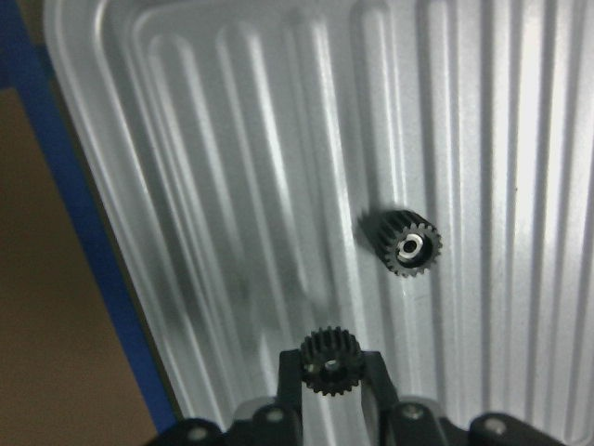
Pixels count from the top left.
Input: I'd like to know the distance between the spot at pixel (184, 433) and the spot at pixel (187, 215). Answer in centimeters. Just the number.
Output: 7.0
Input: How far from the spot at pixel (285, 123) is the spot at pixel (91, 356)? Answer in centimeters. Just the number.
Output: 11.7
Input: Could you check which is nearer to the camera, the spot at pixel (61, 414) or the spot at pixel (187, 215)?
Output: spot at pixel (187, 215)
